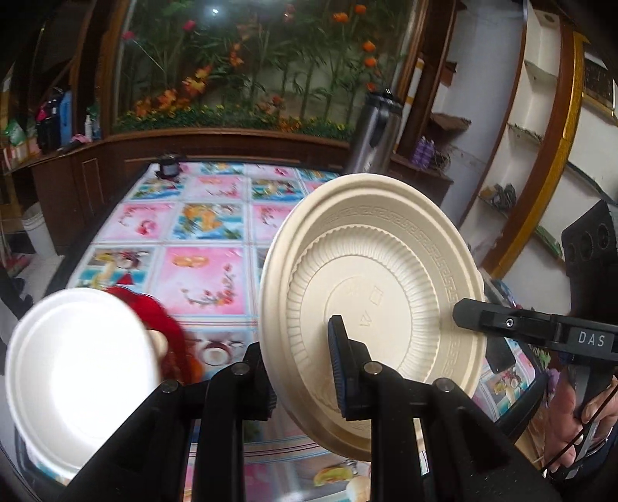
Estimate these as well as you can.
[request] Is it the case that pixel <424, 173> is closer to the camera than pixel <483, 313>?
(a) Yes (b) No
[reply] b
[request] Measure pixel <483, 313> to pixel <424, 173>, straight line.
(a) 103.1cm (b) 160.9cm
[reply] b
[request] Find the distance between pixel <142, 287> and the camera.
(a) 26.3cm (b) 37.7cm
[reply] a
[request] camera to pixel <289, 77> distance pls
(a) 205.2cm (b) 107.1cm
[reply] b
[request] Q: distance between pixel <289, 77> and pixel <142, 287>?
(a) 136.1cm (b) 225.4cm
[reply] a
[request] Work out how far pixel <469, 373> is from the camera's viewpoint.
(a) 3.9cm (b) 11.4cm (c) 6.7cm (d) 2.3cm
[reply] b
